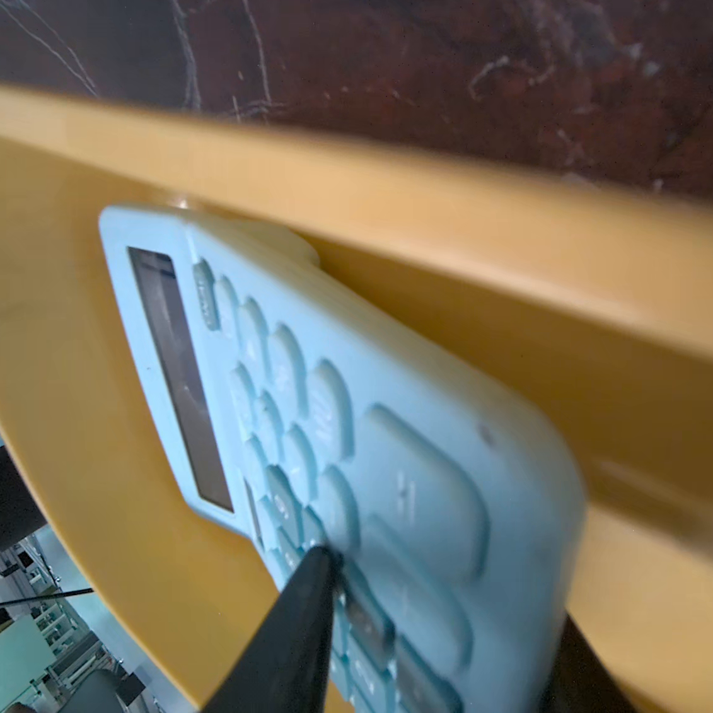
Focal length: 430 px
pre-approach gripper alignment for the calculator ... Left 15 millimetres, then up 38 millimetres.
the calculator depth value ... 75 millimetres.
